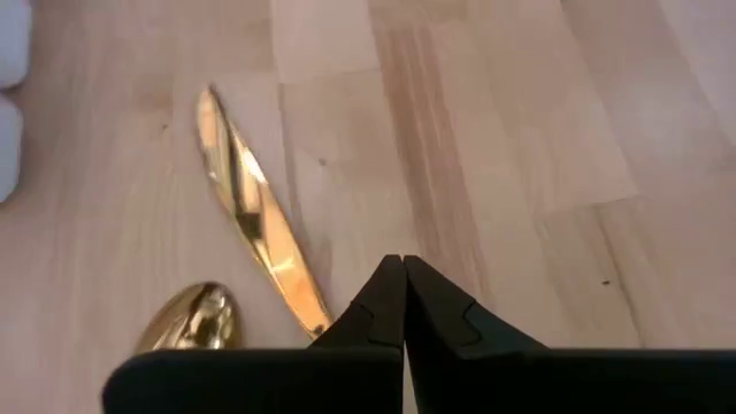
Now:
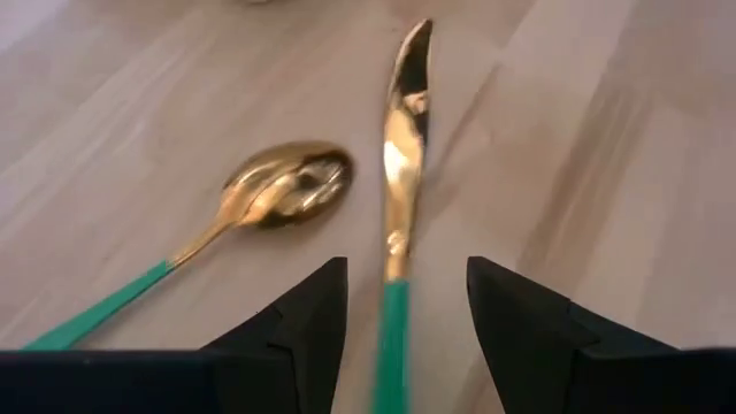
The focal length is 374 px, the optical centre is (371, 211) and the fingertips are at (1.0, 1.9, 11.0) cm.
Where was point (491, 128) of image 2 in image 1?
[319, 156]
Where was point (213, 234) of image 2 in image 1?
out of view
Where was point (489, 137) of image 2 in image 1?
[323, 167]
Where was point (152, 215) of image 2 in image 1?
out of view
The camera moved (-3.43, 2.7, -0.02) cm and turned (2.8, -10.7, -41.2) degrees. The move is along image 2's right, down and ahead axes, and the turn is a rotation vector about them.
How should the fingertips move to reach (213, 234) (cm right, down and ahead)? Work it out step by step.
Same point in image 1: out of view, so can't triangulate
Depth ≈ 13.2 cm
Right of the camera = (x - centre x) · depth / focal length = (213 - 371) · 13.2 / 374 = -5.6 cm
Down from the camera = (y - centre y) · depth / focal length = (234 - 211) · 13.2 / 374 = 0.8 cm
Offset = (right, down, depth) - fingertips = (-5.6, 0.8, 13.2) - (1.0, 1.9, 11.0) = (-6.6, -1.1, 2.2) cm
If I closed now, would that point be between the fingertips? no
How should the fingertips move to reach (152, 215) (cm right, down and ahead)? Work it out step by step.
Same point in image 1: out of view, so can't triangulate
Depth ≈ 13.5 cm
Right of the camera = (x - centre x) · depth / focal length = (152 - 371) · 13.5 / 374 = -7.9 cm
Down from the camera = (y - centre y) · depth / focal length = (215 - 211) · 13.5 / 374 = 0.1 cm
Offset = (right, down, depth) - fingertips = (-7.9, 0.1, 13.5) - (1.0, 1.9, 11.0) = (-8.9, -1.8, 2.5) cm
If I closed now, would that point be between the fingertips? no
